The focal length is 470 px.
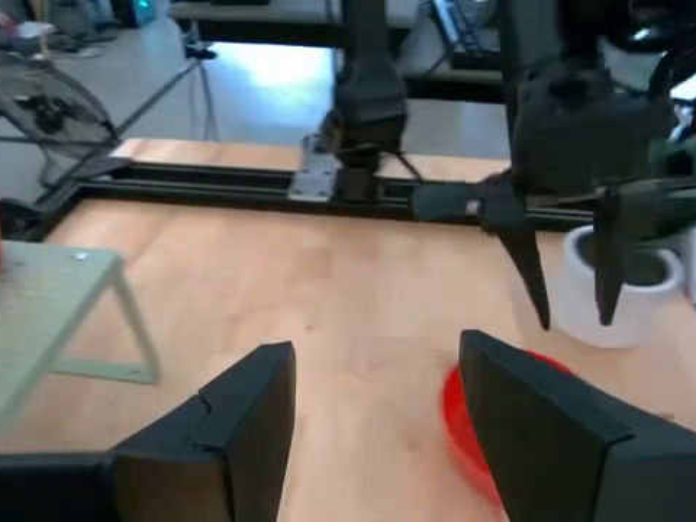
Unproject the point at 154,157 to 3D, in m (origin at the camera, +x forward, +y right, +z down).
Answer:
(0.699, -0.294, -0.157)

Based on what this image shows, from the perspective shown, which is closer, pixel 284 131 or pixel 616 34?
pixel 616 34

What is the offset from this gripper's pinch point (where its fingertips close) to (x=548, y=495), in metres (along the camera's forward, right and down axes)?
(-0.038, 0.025, 0.015)

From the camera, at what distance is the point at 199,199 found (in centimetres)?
60.0

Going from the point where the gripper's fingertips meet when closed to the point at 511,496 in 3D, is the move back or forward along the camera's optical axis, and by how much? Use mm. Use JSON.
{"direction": "back", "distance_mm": 26}

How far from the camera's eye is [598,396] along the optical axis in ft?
0.237

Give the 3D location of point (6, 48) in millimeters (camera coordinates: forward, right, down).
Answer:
(3424, -2580, -1606)

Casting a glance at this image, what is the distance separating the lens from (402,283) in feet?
1.641

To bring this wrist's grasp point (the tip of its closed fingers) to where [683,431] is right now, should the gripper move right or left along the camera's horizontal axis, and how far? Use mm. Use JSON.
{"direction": "right", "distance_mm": 38}

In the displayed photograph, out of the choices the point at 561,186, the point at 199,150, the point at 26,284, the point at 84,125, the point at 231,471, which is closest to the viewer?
the point at 231,471

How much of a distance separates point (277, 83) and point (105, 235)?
2.956 m

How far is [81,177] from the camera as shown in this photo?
0.612m

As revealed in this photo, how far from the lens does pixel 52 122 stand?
80.37 inches

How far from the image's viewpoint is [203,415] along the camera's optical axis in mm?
67

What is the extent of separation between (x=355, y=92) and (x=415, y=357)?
10.99 inches

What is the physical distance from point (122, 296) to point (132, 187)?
0.324m

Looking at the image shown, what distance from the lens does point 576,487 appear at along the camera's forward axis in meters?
0.065

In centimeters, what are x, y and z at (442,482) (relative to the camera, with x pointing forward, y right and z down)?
(33.8, 6.8, 15.9)

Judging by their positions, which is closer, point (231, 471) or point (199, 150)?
point (231, 471)

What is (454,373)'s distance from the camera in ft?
1.201

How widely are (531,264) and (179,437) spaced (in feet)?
0.883

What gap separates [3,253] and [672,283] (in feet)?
1.706

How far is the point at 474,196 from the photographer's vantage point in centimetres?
28.3

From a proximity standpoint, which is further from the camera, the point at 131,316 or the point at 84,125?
the point at 84,125

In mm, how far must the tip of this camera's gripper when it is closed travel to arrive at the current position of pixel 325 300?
369

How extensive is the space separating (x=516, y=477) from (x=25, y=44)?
4.458 metres

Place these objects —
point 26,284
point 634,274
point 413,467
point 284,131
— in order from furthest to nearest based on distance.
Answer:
point 284,131
point 634,274
point 413,467
point 26,284
